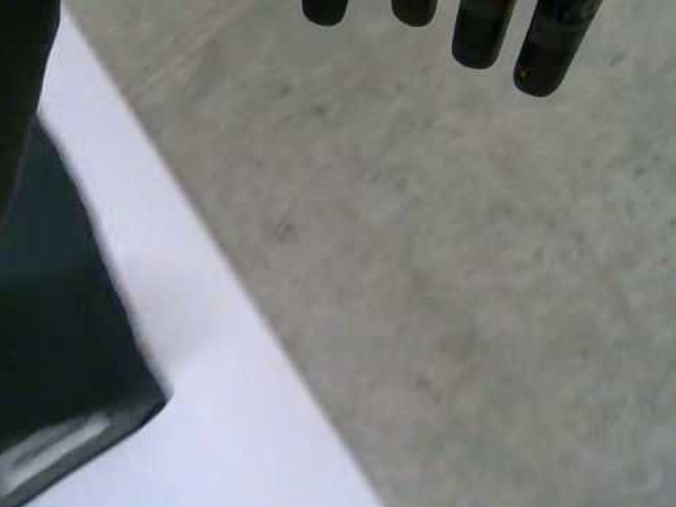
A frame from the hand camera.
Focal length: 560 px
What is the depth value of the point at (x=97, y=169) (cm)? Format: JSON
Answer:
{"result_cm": 45.6}
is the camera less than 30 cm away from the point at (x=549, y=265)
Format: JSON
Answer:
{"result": false}
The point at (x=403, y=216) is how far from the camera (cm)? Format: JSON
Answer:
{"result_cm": 52.8}
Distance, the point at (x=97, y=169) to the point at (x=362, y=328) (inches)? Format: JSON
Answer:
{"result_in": 11.3}
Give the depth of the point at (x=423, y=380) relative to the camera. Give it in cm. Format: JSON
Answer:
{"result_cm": 55.3}
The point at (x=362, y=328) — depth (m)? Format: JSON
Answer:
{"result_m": 0.557}
